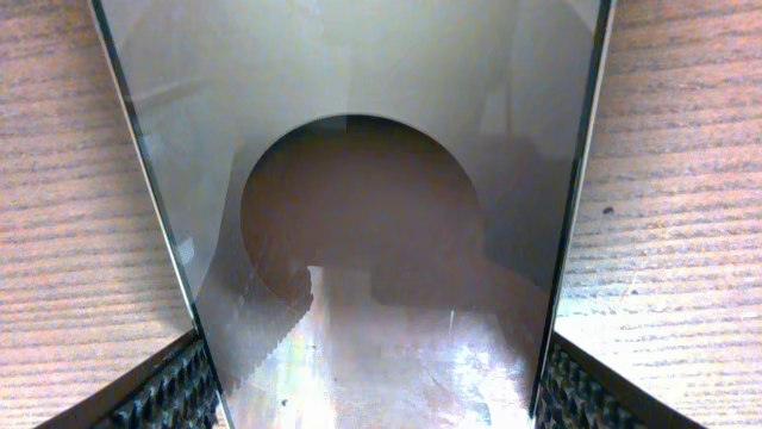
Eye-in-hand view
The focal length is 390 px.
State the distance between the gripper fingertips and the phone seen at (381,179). Around 4.8 cm
